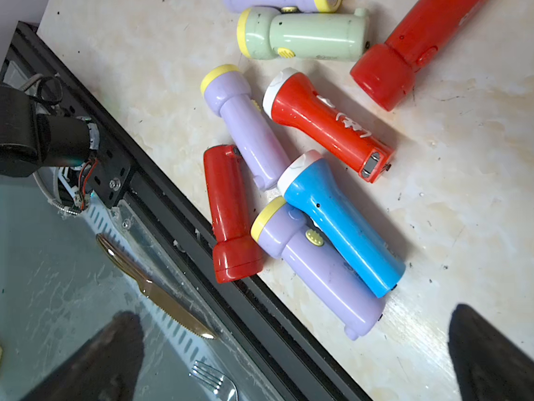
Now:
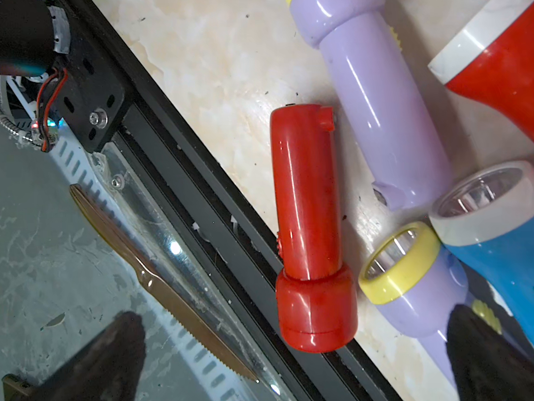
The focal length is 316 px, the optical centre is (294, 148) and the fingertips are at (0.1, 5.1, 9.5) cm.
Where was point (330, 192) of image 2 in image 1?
[237, 192]
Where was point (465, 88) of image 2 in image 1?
[278, 119]
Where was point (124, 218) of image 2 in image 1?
[130, 249]
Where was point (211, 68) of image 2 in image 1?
[178, 140]
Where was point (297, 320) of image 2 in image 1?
[221, 264]
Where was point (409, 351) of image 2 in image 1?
[299, 285]
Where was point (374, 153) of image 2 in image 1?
[249, 161]
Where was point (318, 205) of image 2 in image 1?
[228, 197]
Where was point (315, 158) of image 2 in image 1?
[224, 171]
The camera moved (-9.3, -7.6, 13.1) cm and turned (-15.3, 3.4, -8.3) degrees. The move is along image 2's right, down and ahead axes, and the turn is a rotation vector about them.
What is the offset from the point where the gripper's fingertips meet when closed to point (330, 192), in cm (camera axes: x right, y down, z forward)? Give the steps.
In image 1: (237, 192)
Lens distortion: small
Without the rotation = (237, 192) rotated by (15.3, -3.4, 8.3) degrees = (218, 97)
Parallax in x = 218 − 330 = -112 px
Pixels from centre = 218 − 294 = -76 px
Depth = (focal length × move right − pixels from centre × move ahead) / parallax = (316 × (-9.3) − (-76) × 13.1) / (-112) = (-2938.8 − (-995.6)) / (-112) = -1943.2 / (-112) = 17.4 cm
Right of the camera = (x − centre x) × depth / focal length = (330 − 294) × 17.4 / 316 = 2.0 cm
Down from the camera = (y − centre y) × depth / focal length = (192 − 148) × 17.4 / 316 = 2.4 cm
Offset = (right, down, depth) − fingertips = (2.0, 2.4, 17.4) − (0.1, 5.1, 9.5) = (1.9, -2.7, 7.9) cm
Between the fingers? no
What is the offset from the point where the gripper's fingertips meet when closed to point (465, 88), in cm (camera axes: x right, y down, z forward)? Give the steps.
In image 1: (278, 119)
Lens distortion: small
Without the rotation = (278, 119) rotated by (15.3, -3.4, 8.3) degrees = (269, 26)
Parallax in x = 269 − 465 = -196 px
Pixels from centre = 269 − 294 = -25 px
Depth = (focal length × move right − pixels from centre × move ahead) / parallax = (316 × (-9.3) − (-25) × 13.1) / (-196) = (-2938.8 − (-327.5)) / (-196) = -2611.3 / (-196) = 13.3 cm
Right of the camera ≈ 7.2 cm
Down from the camera ≈ -2.3 cm
Offset = (right, down, depth) − fingertips = (7.2, -2.3, 13.3) − (0.1, 5.1, 9.5) = (7.1, -7.4, 3.8) cm
Between the fingers? no
